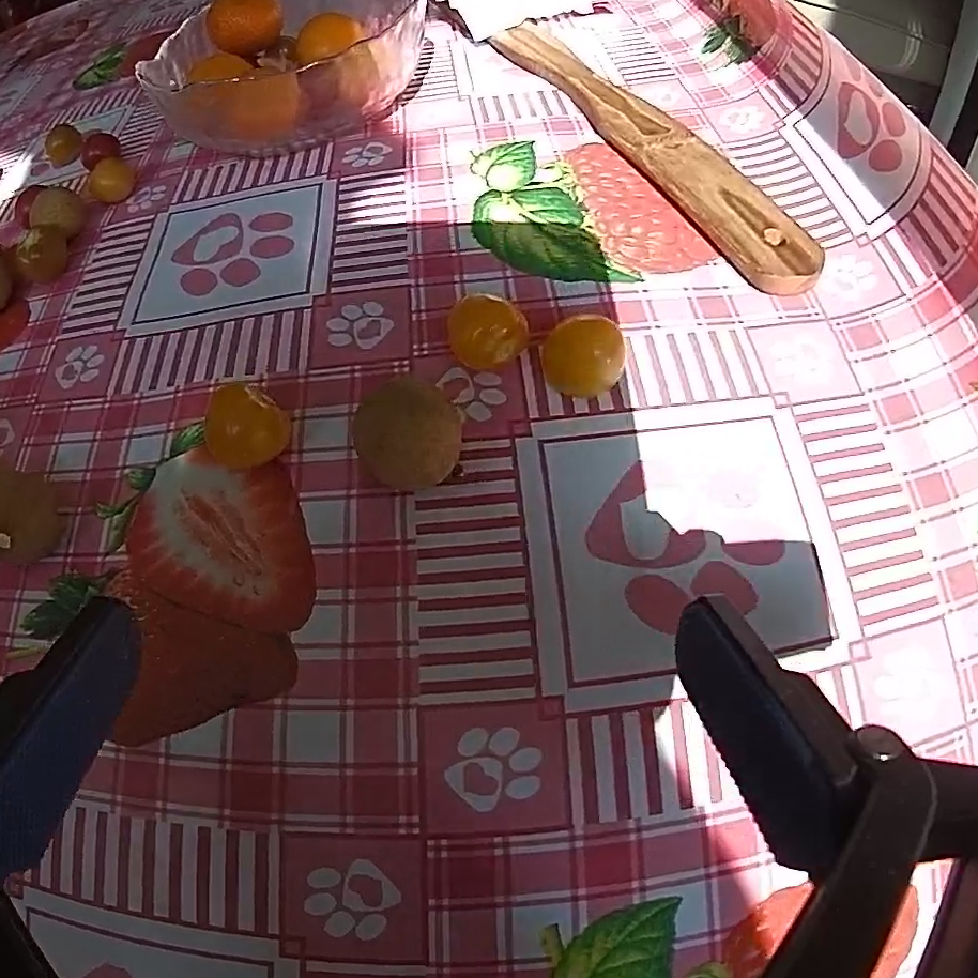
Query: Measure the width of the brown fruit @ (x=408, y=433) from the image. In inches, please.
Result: 1.0
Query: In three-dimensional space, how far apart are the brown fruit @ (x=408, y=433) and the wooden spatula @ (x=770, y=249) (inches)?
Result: 4.9
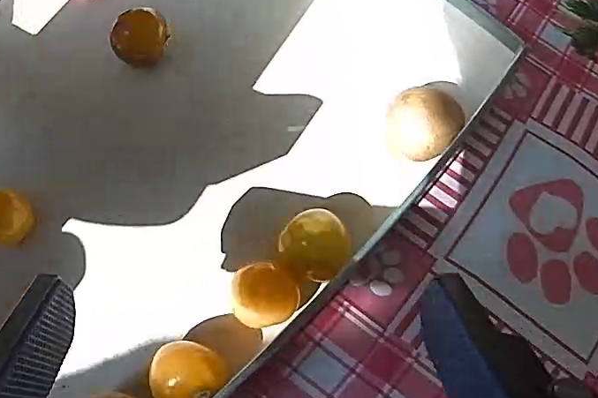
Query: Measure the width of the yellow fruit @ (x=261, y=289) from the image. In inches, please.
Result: 0.8
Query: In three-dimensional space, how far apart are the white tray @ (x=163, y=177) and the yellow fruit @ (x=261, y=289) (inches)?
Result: 2.1
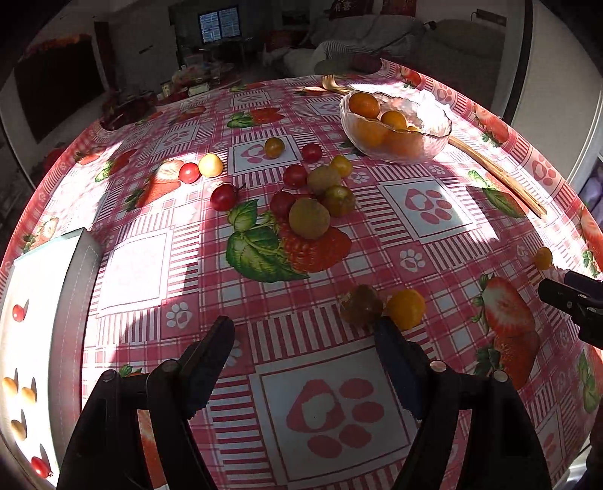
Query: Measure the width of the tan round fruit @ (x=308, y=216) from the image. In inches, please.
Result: 1.1
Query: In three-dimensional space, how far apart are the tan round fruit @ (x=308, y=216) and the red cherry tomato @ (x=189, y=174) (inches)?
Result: 5.3
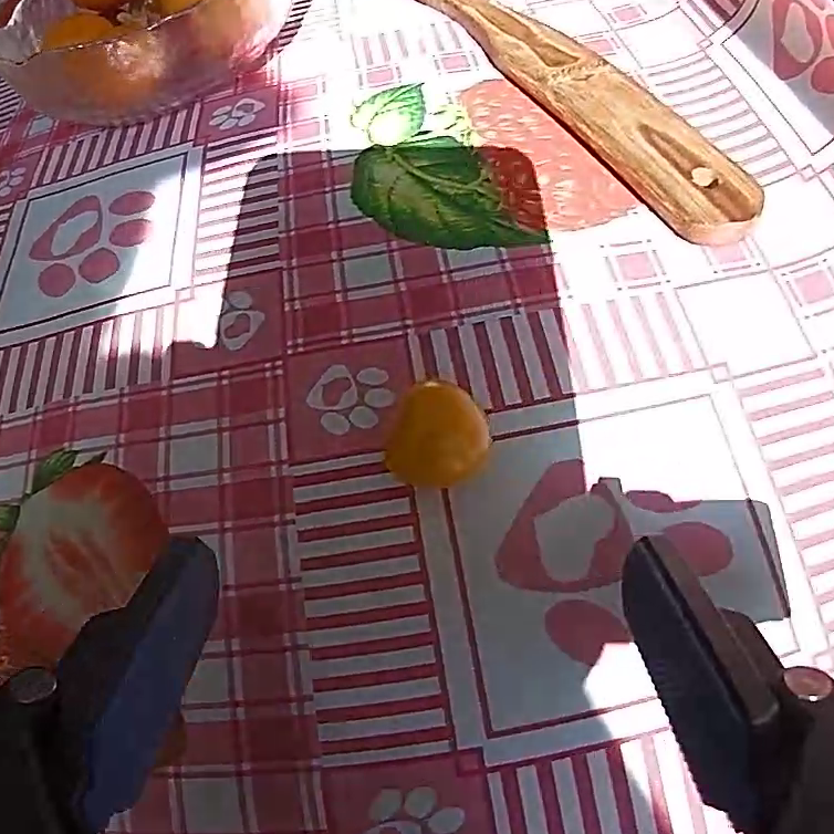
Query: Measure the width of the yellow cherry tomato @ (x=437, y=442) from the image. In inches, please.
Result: 0.8
